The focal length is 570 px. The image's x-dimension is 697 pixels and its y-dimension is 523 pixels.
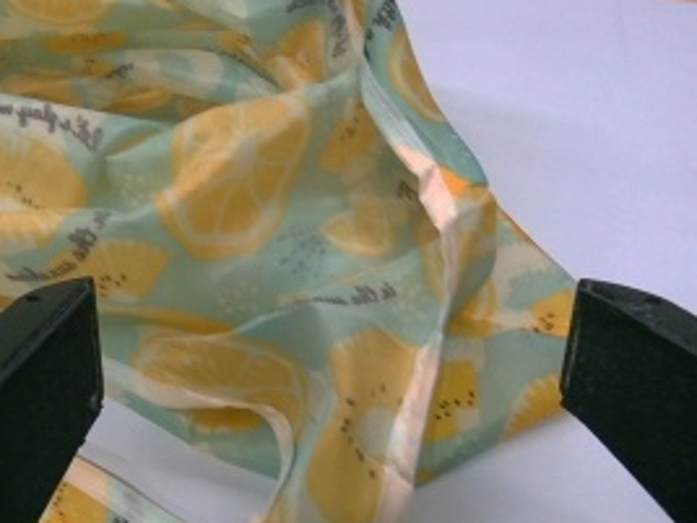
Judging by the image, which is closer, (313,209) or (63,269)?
(63,269)

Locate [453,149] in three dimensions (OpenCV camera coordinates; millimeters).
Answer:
(27, -29, 152)

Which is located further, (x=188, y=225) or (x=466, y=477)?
(x=466, y=477)

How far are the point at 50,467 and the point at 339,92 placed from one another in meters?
0.116

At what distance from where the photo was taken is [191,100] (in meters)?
0.272

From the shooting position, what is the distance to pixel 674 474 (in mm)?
81

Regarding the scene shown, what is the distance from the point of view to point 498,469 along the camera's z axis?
183mm

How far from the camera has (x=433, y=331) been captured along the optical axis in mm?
139

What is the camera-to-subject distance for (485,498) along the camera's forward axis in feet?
0.580

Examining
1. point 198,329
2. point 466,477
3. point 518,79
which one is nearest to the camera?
point 198,329

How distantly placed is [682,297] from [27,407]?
23.4cm

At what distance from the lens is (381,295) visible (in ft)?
0.465

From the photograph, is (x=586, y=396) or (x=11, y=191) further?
(x=11, y=191)

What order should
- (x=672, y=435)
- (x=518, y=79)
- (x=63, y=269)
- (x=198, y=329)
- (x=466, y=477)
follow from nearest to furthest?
(x=672, y=435) → (x=63, y=269) → (x=198, y=329) → (x=466, y=477) → (x=518, y=79)

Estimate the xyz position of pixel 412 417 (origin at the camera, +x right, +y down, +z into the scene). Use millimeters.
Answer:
(14, 36, 133)

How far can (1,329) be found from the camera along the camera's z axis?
0.073m

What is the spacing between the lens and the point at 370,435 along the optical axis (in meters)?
0.131

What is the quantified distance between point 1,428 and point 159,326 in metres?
0.084

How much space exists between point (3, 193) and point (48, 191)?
12 millimetres

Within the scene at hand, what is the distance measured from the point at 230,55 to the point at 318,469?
0.211 meters

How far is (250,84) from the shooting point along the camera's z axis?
26.5cm

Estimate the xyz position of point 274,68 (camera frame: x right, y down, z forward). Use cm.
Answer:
(-3.4, -8.7, 25.4)

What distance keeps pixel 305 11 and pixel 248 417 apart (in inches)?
6.48
